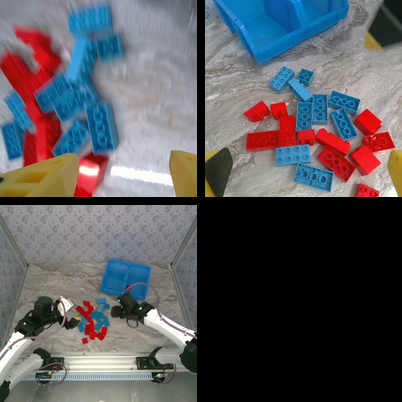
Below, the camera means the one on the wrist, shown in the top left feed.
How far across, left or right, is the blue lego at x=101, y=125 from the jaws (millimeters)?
left by 29 millimetres

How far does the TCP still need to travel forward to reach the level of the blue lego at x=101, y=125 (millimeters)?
112 millimetres

